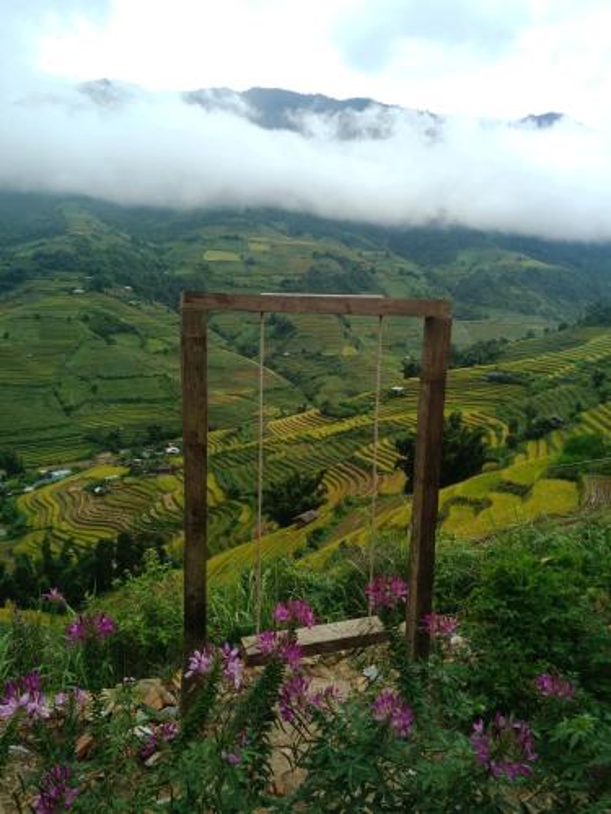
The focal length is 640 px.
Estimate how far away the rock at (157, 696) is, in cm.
334.1
